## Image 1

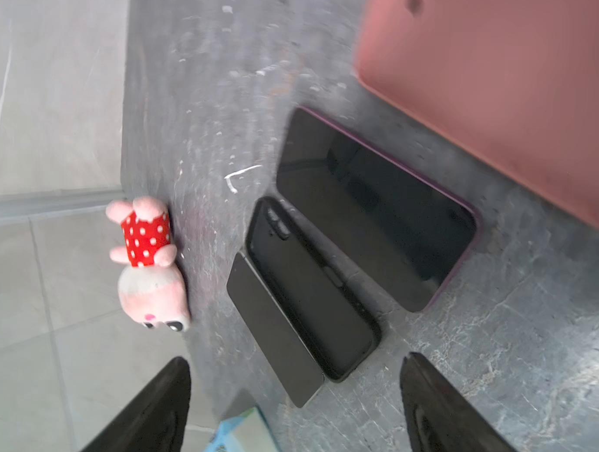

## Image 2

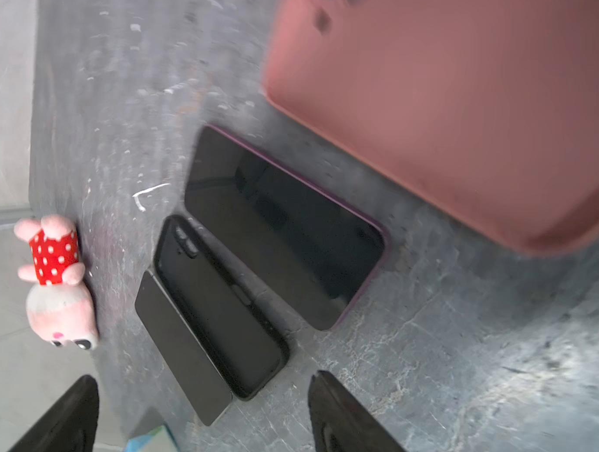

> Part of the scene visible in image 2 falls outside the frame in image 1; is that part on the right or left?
Right.
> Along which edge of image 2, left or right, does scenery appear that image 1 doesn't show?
Right.
